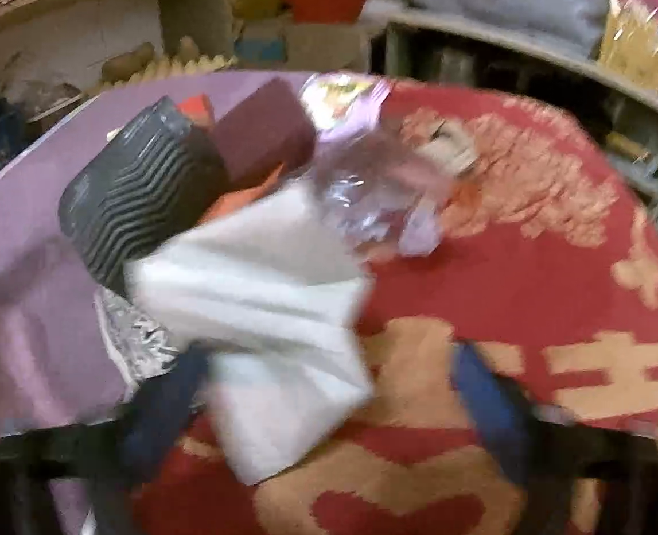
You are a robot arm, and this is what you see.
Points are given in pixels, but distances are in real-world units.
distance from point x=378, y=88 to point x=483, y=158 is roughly 124 millimetres
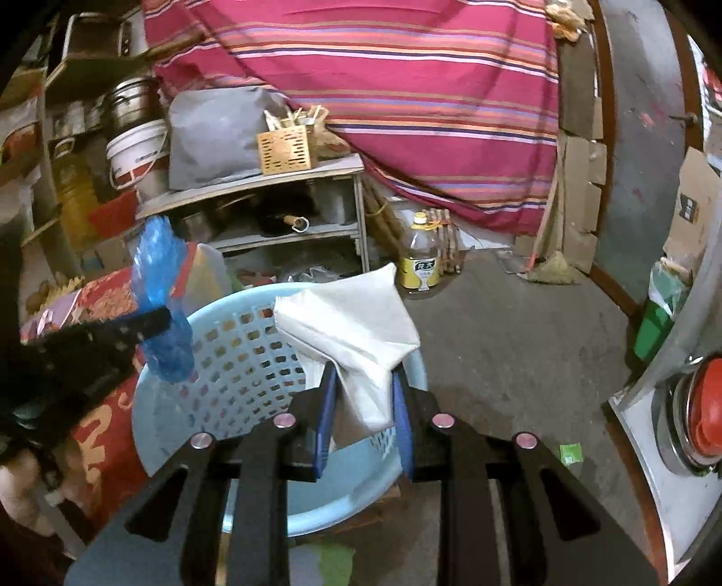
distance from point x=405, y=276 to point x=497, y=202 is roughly 592 millimetres
